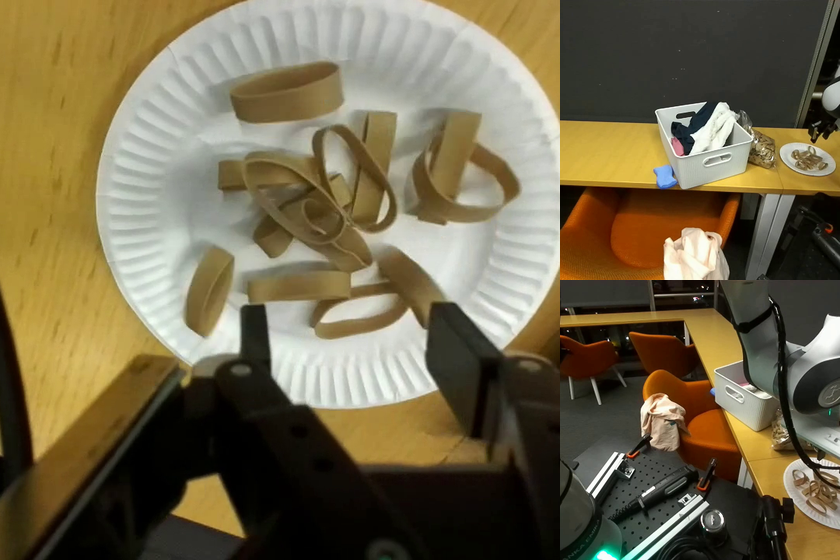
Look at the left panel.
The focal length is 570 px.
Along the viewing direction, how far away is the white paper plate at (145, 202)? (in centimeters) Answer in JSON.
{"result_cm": 29.0}

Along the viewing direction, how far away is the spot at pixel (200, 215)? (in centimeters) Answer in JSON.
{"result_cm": 29.8}

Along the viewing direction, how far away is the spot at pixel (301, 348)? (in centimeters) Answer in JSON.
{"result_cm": 34.3}

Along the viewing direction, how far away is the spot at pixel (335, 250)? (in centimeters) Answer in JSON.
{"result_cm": 29.0}

